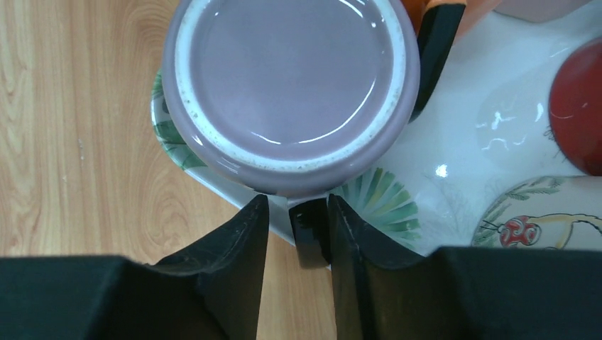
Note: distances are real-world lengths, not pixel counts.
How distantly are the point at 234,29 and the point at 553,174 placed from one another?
0.200 metres

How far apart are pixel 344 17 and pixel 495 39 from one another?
139 mm

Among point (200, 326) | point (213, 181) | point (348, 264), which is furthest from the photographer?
point (213, 181)

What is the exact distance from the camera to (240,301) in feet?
0.296

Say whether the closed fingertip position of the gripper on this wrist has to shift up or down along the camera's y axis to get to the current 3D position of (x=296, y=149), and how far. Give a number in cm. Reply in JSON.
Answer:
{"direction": "up", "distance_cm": 2.4}

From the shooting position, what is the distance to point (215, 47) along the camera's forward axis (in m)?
0.094

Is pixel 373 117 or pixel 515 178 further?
pixel 515 178

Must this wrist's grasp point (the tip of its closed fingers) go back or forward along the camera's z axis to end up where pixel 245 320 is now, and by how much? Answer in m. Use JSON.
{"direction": "back", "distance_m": 0.050}

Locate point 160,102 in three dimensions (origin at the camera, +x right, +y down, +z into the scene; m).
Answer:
(-0.075, -0.036, 0.166)

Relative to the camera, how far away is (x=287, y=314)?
0.603ft

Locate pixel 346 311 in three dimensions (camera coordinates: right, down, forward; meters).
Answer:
(0.015, 0.045, 0.095)

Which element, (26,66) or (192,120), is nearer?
(192,120)

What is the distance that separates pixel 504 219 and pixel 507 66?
0.301 ft

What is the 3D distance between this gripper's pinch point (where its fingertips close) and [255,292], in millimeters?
45

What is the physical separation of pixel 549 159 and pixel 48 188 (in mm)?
300

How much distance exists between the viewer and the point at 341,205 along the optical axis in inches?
4.98

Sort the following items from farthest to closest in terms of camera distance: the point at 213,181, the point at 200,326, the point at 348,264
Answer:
the point at 213,181
the point at 348,264
the point at 200,326

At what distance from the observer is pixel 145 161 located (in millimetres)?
182

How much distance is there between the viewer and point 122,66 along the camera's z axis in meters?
0.182

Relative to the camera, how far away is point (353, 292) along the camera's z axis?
8.2 centimetres

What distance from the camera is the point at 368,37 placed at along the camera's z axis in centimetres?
9.4

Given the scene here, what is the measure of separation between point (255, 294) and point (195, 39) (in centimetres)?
9.5

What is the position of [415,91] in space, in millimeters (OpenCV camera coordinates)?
(37, -24, 94)

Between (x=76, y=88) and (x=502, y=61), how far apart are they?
0.257 meters

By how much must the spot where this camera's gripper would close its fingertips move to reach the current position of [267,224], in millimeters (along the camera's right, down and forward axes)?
(-9, 10, 5)

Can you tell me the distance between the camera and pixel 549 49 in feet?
0.596

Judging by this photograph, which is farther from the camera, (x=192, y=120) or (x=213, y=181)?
(x=213, y=181)
